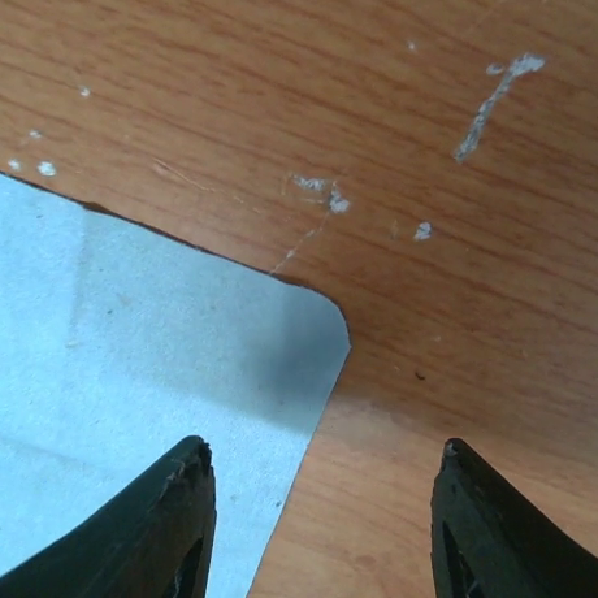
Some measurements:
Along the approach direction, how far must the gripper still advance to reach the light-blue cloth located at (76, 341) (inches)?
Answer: 0.8 inches
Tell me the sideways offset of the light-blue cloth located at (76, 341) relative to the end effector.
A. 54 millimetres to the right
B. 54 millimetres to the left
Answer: B. 54 millimetres to the left
